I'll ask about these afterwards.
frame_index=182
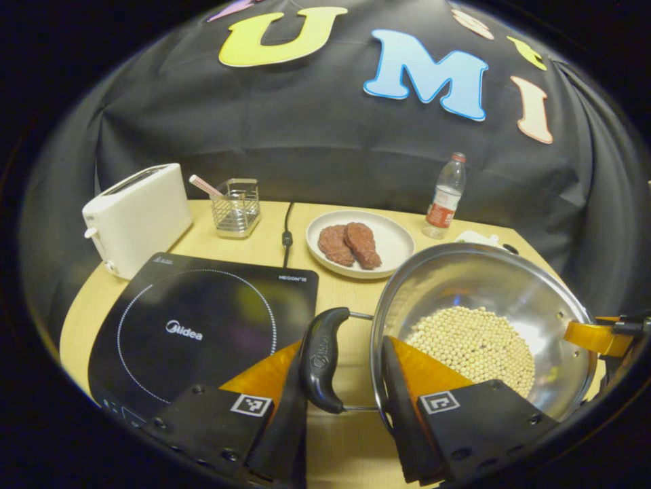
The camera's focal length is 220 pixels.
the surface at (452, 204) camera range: 0.41 m
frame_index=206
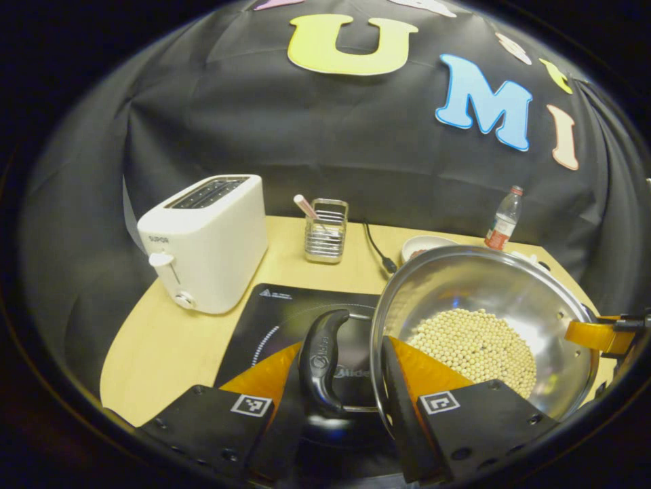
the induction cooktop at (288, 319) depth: 0.24 m
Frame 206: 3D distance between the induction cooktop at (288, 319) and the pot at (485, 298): 0.24 m
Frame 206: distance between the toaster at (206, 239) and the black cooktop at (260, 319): 0.12 m
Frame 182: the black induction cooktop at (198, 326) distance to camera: 0.19 m
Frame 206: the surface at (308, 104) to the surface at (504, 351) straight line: 0.61 m
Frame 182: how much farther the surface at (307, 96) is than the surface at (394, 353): 0.30 m
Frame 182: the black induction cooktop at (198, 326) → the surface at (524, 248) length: 0.79 m
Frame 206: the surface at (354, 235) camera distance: 0.53 m
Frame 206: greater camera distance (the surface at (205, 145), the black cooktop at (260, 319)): the surface at (205, 145)
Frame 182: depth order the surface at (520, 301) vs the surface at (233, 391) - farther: the surface at (520, 301)
